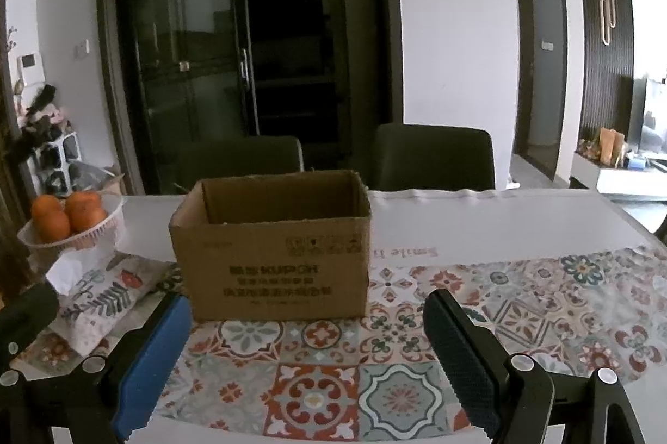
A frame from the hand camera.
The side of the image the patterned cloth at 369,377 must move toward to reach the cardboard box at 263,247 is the left.
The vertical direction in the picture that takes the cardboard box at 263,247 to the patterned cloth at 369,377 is down.
